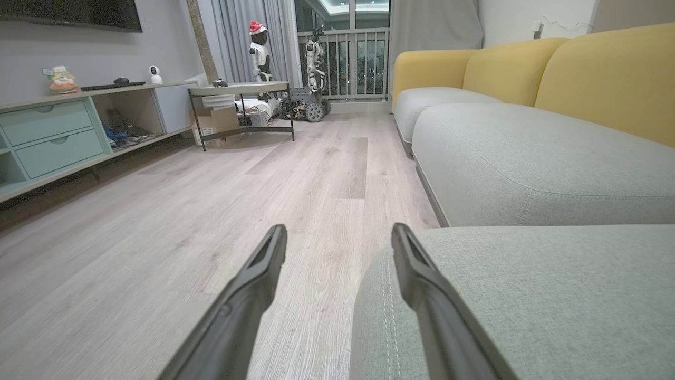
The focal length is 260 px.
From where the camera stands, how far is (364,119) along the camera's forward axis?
3096mm

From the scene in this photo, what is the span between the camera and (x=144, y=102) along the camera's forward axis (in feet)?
6.10

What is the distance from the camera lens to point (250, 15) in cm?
322.3

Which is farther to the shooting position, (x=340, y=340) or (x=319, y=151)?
(x=319, y=151)

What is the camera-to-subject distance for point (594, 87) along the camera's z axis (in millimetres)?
1001

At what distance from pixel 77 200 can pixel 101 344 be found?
1.21 meters

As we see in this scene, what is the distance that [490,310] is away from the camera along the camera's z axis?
0.760ft

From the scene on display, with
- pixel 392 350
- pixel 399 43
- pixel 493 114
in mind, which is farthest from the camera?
pixel 399 43

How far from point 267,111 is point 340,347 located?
2.88 meters

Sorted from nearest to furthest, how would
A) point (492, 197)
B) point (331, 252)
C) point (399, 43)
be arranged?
1. point (492, 197)
2. point (331, 252)
3. point (399, 43)

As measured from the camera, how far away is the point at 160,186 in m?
1.51

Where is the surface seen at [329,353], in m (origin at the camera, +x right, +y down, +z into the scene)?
(-0.015, 0.356, 0.572)

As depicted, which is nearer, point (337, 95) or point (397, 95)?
point (397, 95)

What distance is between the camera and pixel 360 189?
4.413 feet

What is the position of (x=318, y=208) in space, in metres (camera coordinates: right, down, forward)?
(-0.080, 0.083, 1.180)

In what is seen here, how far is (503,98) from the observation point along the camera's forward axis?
1.68m

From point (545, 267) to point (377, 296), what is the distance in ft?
0.59

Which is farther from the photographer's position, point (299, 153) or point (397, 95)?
point (397, 95)

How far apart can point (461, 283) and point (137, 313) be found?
0.81 m

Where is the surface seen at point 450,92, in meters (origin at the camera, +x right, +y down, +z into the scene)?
(0.840, -0.721, 1.945)

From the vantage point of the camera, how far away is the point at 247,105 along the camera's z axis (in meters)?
2.84

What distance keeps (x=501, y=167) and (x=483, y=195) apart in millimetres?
74

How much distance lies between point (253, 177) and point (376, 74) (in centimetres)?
282.8
